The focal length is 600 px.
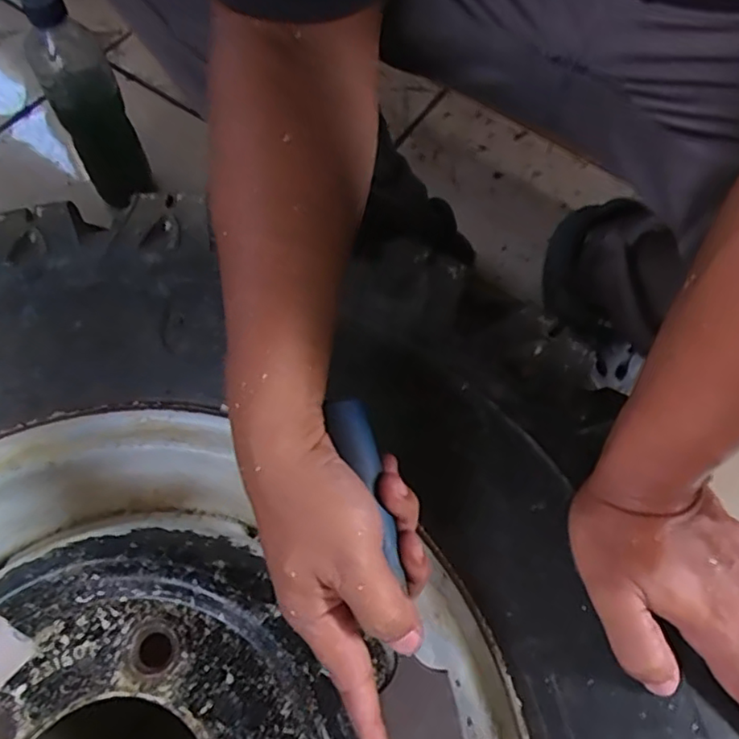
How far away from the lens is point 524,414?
14.63 inches

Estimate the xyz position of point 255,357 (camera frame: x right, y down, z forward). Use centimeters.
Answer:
(-5.4, -0.6, 28.6)

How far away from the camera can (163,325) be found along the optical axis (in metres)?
0.388

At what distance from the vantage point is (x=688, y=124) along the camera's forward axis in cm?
32.3

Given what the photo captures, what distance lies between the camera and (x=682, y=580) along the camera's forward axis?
0.298 m

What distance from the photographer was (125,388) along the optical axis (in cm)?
38.6

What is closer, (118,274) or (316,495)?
(316,495)

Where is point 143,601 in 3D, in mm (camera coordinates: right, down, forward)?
(-138, 142, 368)

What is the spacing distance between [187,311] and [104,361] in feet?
0.203

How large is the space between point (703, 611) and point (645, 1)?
318 millimetres

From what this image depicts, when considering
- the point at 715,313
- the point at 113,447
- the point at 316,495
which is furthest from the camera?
the point at 113,447

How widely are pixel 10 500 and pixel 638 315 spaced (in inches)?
17.80

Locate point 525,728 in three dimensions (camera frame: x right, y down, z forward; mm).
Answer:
(82, 190, 325)

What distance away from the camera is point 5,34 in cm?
88.2

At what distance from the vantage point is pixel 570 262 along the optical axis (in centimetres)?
58.2

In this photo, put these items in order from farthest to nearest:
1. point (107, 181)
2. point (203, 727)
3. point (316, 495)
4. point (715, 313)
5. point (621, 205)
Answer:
point (107, 181) > point (621, 205) > point (203, 727) > point (316, 495) > point (715, 313)

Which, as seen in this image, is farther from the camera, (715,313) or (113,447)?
(113,447)

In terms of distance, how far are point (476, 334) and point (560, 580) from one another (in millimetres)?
156

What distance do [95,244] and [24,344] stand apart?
0.089 meters

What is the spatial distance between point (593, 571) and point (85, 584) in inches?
11.33

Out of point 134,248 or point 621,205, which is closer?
point 134,248

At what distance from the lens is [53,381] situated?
0.380 meters

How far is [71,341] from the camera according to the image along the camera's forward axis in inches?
14.77
